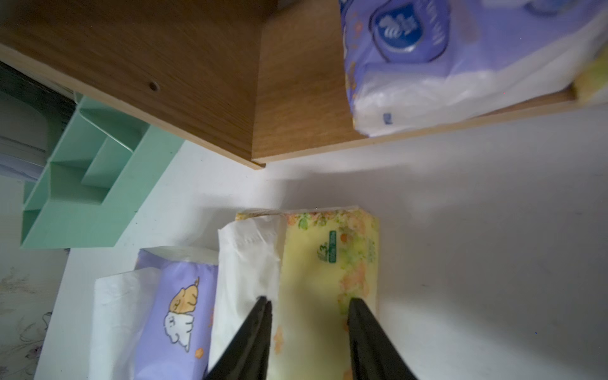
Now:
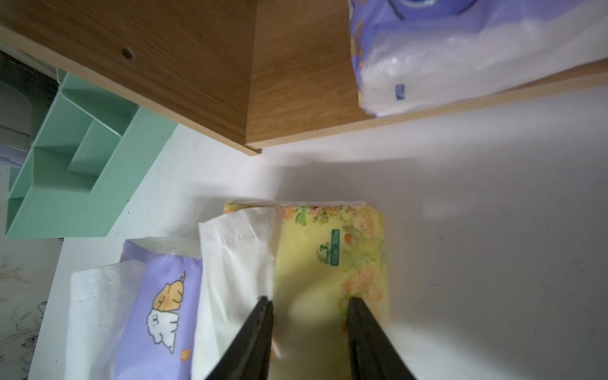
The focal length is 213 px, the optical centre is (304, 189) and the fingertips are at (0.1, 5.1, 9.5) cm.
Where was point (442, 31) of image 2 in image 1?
[418, 74]
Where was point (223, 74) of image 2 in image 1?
[232, 98]
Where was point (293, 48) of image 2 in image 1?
[295, 73]
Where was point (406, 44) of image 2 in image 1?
[390, 82]
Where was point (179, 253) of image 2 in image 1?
[193, 260]
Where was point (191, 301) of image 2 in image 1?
[205, 303]
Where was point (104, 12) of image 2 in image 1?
[136, 53]
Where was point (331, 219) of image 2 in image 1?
[329, 222]
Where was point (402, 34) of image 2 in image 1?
[387, 74]
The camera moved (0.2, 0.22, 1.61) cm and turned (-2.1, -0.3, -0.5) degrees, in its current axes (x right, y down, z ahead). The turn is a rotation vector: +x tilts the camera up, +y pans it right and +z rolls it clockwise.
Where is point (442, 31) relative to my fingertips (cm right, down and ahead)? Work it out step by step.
Match in image 1: (418, 74)
Lens distortion: small
Without the rotation = (418, 74) rotated by (2.1, 0.3, 0.5) degrees = (423, 64)
Disparity in y = 64 - 31 = 33 px
Pixels from centre = 64 - 189 = -125 px
Depth = (focal length · move down - pixels from centre · move ahead) / disparity = (213 · 0.22 - (-125) · 1.61) / 33 = (46.86 - (-201.25)) / 33 = 248.11 / 33 = 7.5 cm
Right of the camera ≈ 4.9 cm
Down from the camera ≈ -5.2 cm
From the fingertips = (right, down, depth) - fingertips = (4.9, -5.2, 7.5) - (0.1, 5.1, 9.5) = (4.8, -10.3, -2.0) cm
Between the fingers? no
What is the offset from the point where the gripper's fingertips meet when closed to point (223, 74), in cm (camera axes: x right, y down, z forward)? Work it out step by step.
Match in image 1: (232, 98)
Lens distortion: small
Without the rotation = (232, 98) rotated by (2.1, 0.3, 0.5) degrees = (233, 88)
Disparity in y = 88 - 74 = 14 px
Pixels from centre = 88 - 189 = -101 px
Depth = (focal length · move down - pixels from centre · move ahead) / disparity = (213 · 0.22 - (-101) · 1.61) / 14 = (46.86 - (-162.61)) / 14 = 209.47 / 14 = 15.0 cm
Right of the camera ≈ -5.7 cm
Down from the camera ≈ -7.5 cm
From the fingertips = (right, down, depth) - fingertips = (-5.7, -7.5, 15.0) - (0.1, 5.1, 9.5) = (-5.8, -12.6, 5.5) cm
Between the fingers? no
